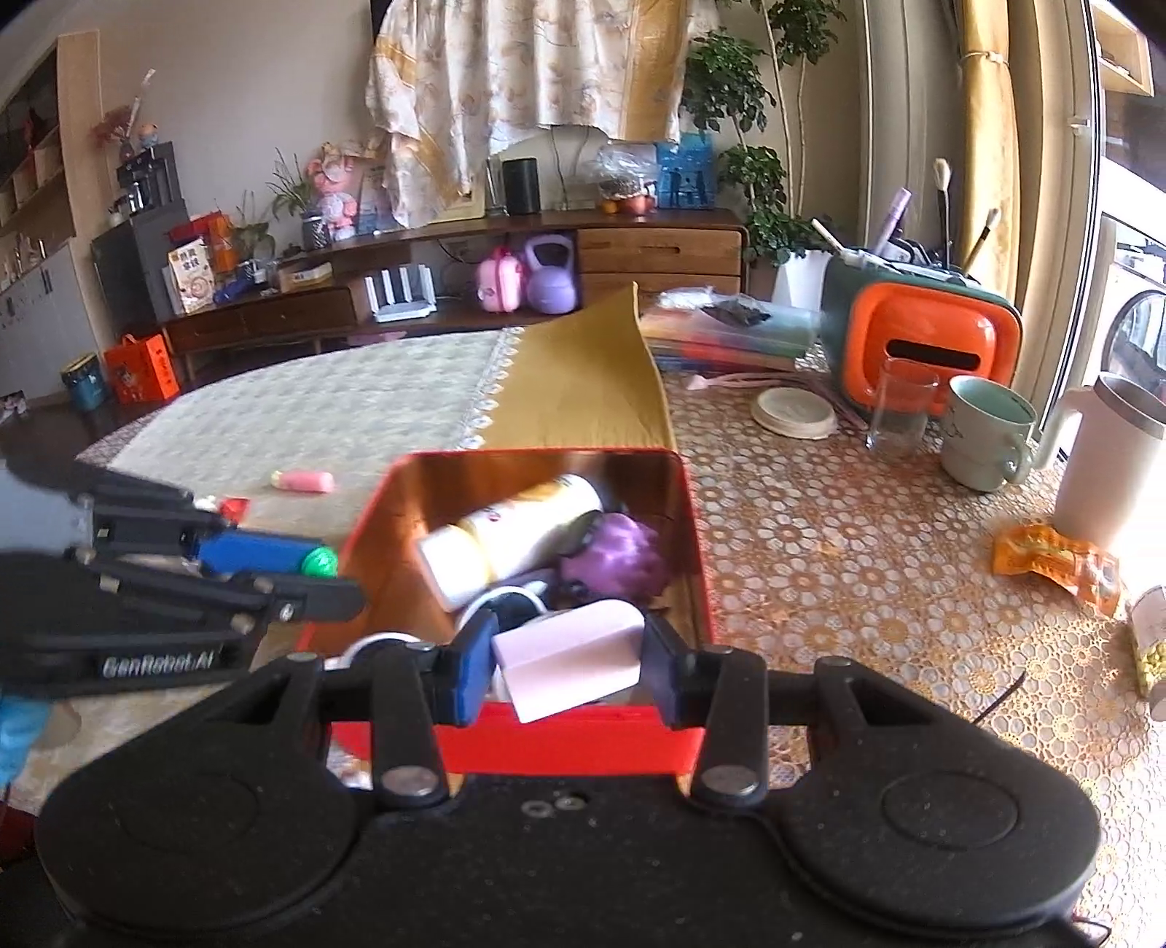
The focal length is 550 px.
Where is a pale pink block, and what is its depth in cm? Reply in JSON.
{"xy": [568, 660], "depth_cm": 12.7}
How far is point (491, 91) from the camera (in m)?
1.421
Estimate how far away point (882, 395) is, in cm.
40.2
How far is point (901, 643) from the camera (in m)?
0.267
